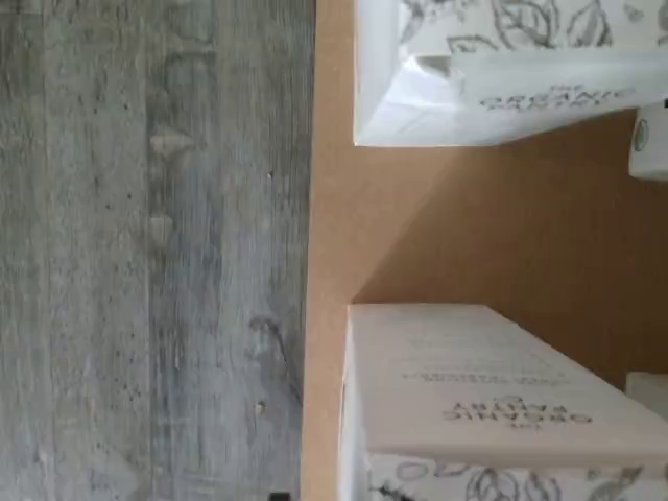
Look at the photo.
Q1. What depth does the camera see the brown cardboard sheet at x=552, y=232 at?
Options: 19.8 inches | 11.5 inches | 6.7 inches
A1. 11.5 inches

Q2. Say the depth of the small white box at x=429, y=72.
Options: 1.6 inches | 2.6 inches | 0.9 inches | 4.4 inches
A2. 4.4 inches

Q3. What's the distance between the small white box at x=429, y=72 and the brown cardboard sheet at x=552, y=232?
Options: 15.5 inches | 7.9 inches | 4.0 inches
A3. 7.9 inches

